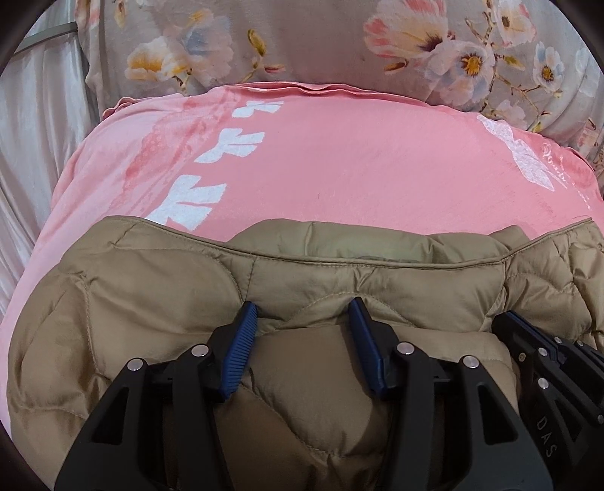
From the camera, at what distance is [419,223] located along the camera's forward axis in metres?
0.21

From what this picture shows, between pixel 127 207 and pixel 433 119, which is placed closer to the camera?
pixel 127 207

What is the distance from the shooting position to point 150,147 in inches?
12.10

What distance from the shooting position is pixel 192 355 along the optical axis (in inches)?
2.68

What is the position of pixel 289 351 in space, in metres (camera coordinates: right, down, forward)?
(-0.005, 0.047, 0.095)

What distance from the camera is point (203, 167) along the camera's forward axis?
29.8 centimetres

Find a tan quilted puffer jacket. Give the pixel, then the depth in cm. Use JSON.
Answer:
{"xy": [159, 287], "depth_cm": 10.4}

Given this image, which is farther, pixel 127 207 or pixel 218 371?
pixel 127 207

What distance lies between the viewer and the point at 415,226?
0.669 feet

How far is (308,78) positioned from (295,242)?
46.6 cm

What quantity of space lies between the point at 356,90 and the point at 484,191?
358 millimetres

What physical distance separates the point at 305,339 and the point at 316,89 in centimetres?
51.0

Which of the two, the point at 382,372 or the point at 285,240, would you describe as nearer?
the point at 382,372

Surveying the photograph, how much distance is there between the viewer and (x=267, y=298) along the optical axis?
0.390 ft

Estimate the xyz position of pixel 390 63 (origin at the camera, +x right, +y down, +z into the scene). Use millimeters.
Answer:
(183, -374, 345)

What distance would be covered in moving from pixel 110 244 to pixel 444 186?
13.36 inches

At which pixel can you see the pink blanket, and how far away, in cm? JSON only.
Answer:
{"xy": [358, 165], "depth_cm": 27.5}

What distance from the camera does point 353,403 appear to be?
0.07 metres

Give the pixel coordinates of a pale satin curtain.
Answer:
(34, 124)

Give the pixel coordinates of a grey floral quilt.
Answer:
(340, 42)

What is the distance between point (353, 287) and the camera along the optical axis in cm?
11.9
